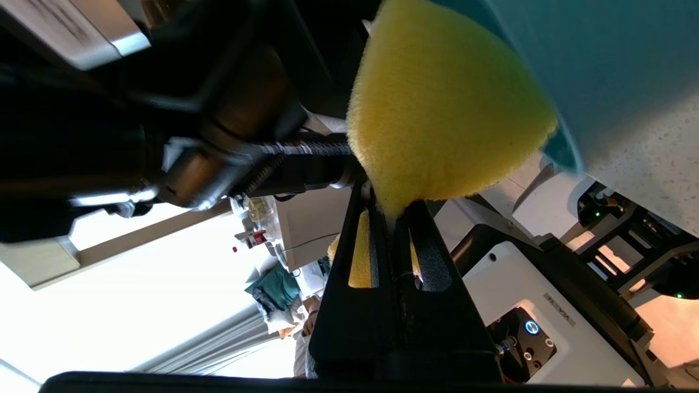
> Is the spot at pixel (x=342, y=272) or is the spot at pixel (x=27, y=353) the farther one from the camera?
spot at pixel (x=27, y=353)
> depth of the spot at pixel (x=373, y=154)
Report lengths in meters.
0.10
> Distance of the spot at pixel (x=139, y=333) from the lens (meters)?
3.45
> Work out how far the spot at pixel (x=267, y=344) is from the camera's viewpoint. Report lengths in meters.
3.97
> Can you see whether the spot at pixel (x=325, y=232) or the spot at pixel (x=332, y=318) is farther from the camera?
spot at pixel (x=325, y=232)
